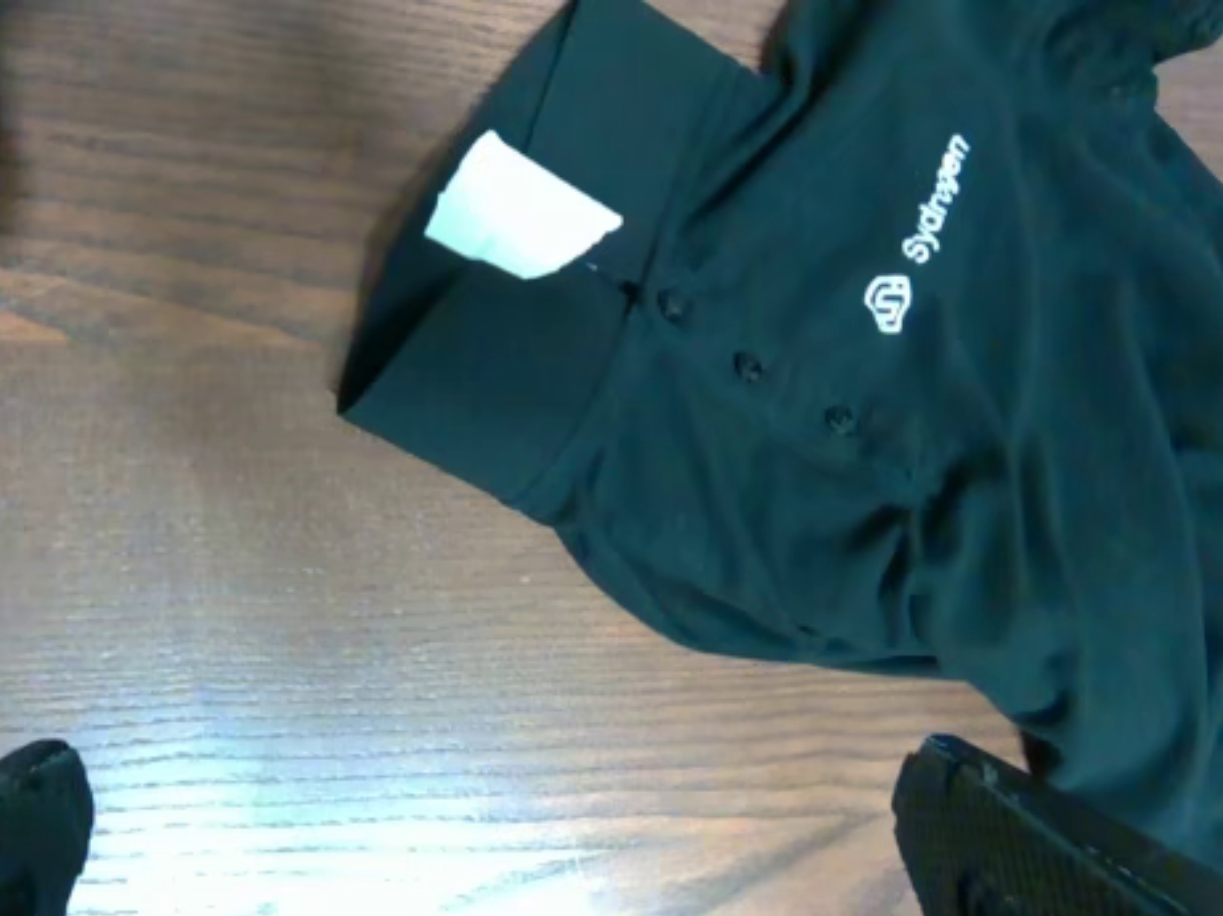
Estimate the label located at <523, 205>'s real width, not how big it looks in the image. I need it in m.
around 0.05 m
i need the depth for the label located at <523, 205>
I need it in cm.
around 31 cm
